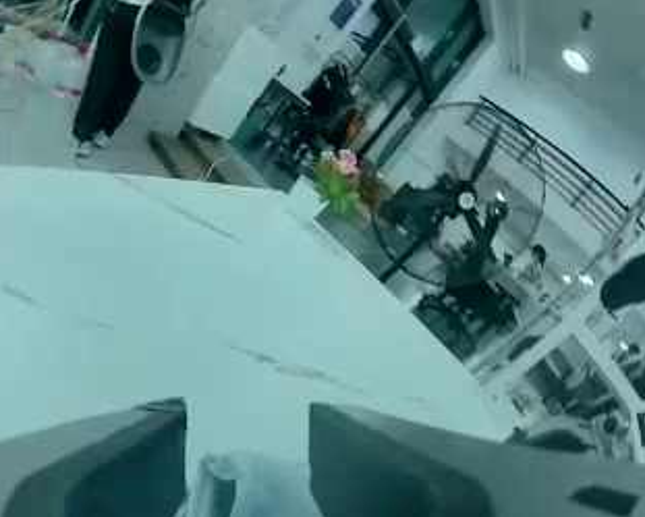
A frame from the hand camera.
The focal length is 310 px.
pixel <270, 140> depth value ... 3684 mm
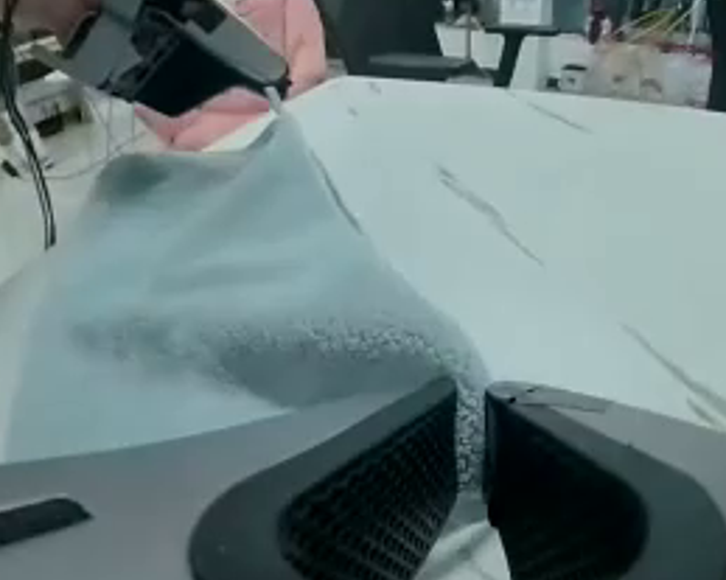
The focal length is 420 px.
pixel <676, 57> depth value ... 1760 mm
